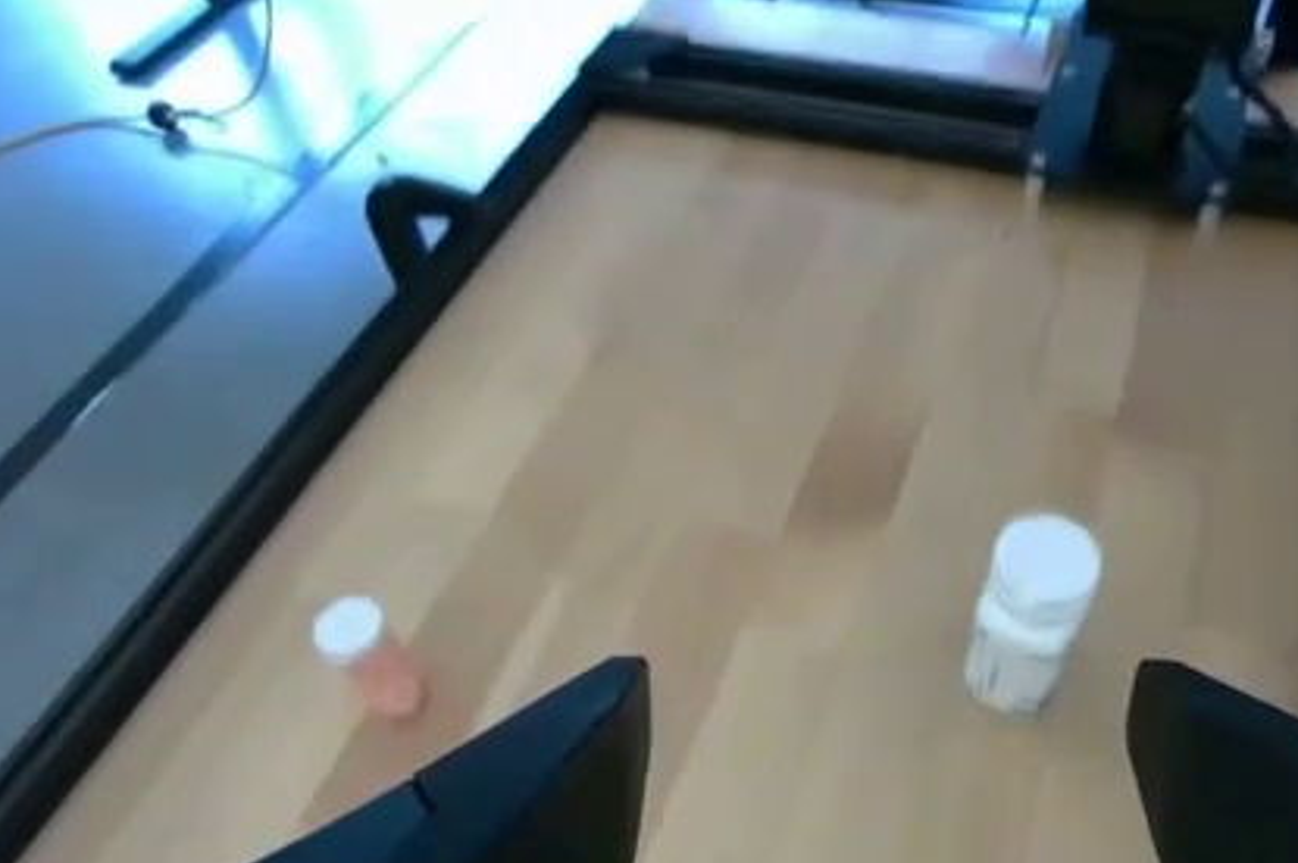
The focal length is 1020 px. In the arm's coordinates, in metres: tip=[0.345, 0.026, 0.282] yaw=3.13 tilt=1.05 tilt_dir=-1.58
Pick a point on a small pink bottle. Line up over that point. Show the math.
Small pink bottle: at (361, 645)
Where the gripper would land: below the picture
Gap right in the picture ≈ -0.178 m
Gap up in the picture ≈ 0.164 m
Picture right, in the arm's axes = (cos(yaw), sin(yaw)) = (cos(3.13), sin(3.13)) = (-1.000, 0.012)
Picture up, in the arm's axes = (-sin(yaw), cos(yaw)) = (-0.012, -1.000)
Move = gap right × picture right + gap up × picture up = -0.178 × (-1.000, 0.012) + 0.164 × (-0.012, -1.000) = (0.176, -0.166) m
New position = tip + move = (0.345, 0.026) + (0.176, -0.166) = (0.521, -0.140) m
Length of the move = √(0.176² + (-0.166)²) = 0.242 m
Lined up before moving (within 0.02 m)? 0.242 ≥ 0.02, so no
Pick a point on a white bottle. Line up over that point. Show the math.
White bottle: at (1043, 583)
Where the gripper would land: below the picture
Gap right in the picture ≈ 0.078 m
Gap up in the picture ≈ 0.169 m
Picture right, in the arm's axes = (cos(yaw), sin(yaw)) = (cos(3.13), sin(3.13)) = (-1.000, 0.012)
Picture up, in the arm's axes = (-sin(yaw), cos(yaw)) = (-0.012, -1.000)
Move = gap right × picture right + gap up × picture up = 0.078 × (-1.000, 0.012) + 0.169 × (-0.012, -1.000) = (-0.080, -0.168) m
New position = tip + move = (0.345, 0.026) + (-0.080, -0.168) = (0.265, -0.142) m
Length of the move = √((-0.080)² + (-0.168)²) = 0.186 m
Lined up before moving (within 0.02 m)? 0.186 ≥ 0.02, so no
